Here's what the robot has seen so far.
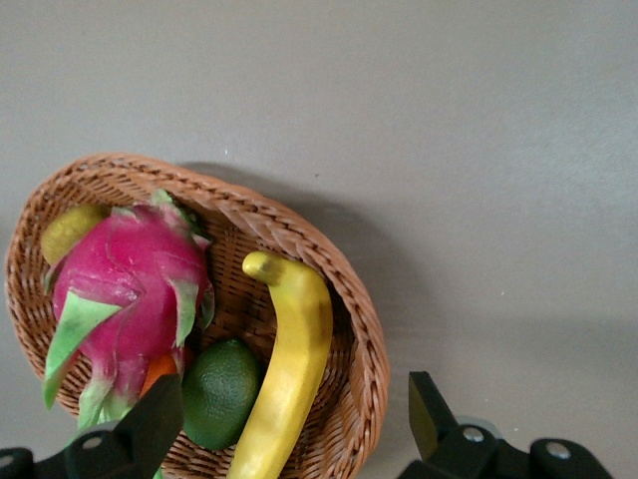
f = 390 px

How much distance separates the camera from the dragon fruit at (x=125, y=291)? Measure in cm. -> 25.6
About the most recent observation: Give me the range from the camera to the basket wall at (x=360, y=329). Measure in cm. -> 24.2
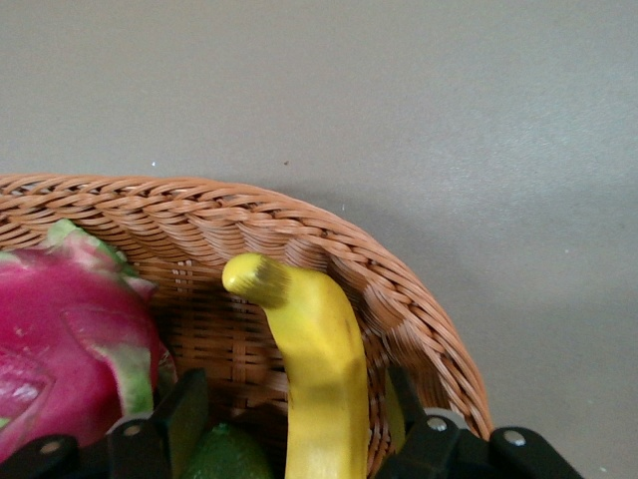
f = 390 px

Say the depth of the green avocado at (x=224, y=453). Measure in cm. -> 18.4
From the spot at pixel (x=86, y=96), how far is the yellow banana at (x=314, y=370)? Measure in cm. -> 22.2
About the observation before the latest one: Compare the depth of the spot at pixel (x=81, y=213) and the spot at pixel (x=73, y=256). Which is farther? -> spot at pixel (x=81, y=213)
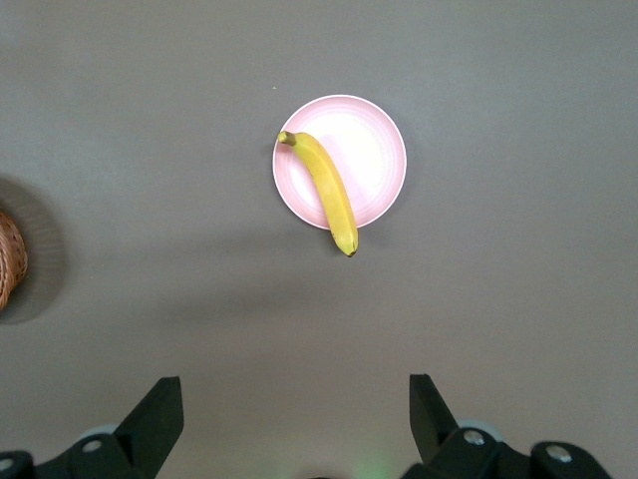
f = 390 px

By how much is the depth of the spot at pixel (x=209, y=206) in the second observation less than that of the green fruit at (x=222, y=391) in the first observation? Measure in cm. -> 11.4
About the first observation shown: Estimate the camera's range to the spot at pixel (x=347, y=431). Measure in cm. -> 26.7
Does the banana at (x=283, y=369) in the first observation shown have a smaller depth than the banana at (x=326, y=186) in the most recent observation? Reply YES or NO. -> YES.
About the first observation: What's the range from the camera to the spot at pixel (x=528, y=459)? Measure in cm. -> 10.0
